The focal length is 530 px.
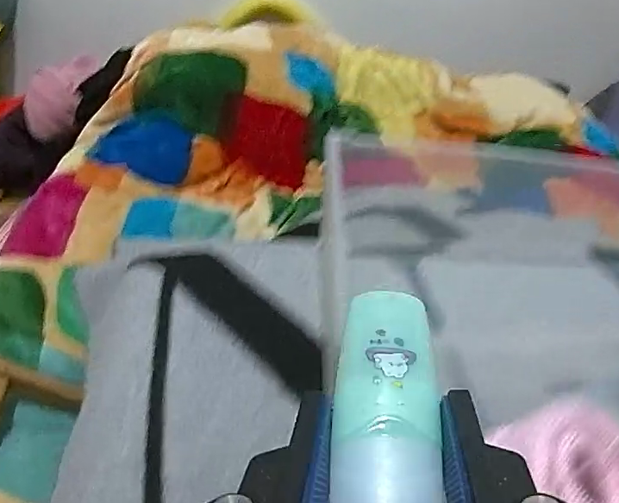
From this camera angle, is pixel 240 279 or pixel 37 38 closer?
pixel 240 279

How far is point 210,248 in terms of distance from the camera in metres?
0.329

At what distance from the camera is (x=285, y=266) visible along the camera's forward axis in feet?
1.034

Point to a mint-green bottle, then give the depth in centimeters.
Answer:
(386, 408), 10.5 centimeters

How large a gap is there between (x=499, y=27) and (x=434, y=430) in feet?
6.037

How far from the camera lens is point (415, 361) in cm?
12.0

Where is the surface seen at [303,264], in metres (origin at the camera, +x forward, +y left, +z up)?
(0.317, 0.003, -0.008)

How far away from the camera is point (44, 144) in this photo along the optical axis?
87.0 cm

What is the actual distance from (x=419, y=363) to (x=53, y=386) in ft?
1.126

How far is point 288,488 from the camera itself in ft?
0.268

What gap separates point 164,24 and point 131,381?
1.616 m

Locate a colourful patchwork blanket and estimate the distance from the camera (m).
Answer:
(260, 132), 0.718 m

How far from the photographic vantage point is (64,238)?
52.8 cm

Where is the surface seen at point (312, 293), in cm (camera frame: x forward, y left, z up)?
(29.6, -0.2, -2.4)

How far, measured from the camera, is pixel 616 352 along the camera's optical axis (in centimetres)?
17.5

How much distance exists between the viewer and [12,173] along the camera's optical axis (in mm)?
855

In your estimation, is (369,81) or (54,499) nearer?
(54,499)

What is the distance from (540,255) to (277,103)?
49.4 cm

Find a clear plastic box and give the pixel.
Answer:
[561,270]

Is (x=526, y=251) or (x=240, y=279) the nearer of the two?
(x=240, y=279)
